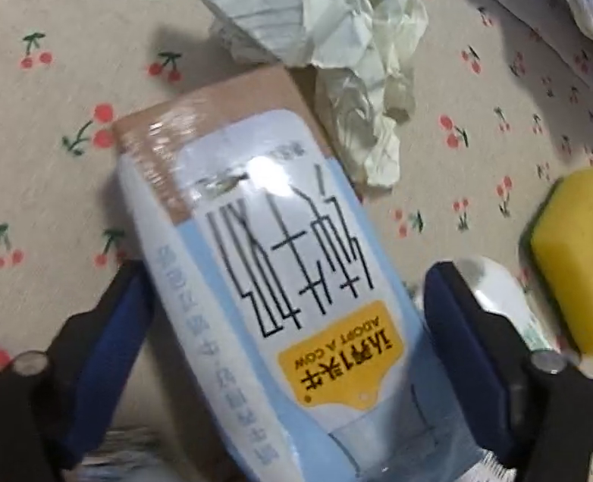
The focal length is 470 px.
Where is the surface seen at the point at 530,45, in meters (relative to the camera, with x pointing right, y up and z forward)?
(0.138, 0.108, 0.229)

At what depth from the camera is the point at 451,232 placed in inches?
7.29

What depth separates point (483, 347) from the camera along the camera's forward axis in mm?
84

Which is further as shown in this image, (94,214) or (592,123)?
(592,123)

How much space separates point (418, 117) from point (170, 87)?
3.97 inches

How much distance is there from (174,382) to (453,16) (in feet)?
0.660

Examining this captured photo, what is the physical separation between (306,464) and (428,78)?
16.1 centimetres

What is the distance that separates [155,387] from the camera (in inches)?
5.09

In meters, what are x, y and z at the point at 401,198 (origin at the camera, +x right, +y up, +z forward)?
(0.040, 0.015, 0.175)

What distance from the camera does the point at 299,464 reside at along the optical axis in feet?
0.308

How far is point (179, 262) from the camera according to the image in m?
0.099

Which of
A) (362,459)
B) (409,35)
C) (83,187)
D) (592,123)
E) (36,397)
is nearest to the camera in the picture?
(36,397)

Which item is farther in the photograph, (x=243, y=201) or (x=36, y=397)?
(x=243, y=201)

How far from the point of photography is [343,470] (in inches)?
3.74

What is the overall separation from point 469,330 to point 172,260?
64mm

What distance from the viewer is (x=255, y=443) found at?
9.6 centimetres

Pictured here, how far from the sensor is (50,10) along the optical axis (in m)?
0.120

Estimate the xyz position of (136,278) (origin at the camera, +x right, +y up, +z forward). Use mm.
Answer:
(-38, -10, 108)

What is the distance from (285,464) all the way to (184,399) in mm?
50

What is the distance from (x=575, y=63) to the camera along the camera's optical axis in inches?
9.11

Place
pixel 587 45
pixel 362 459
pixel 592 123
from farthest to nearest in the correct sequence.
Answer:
pixel 592 123 > pixel 587 45 > pixel 362 459

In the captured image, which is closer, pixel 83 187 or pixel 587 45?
pixel 83 187

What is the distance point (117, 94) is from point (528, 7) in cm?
22.6
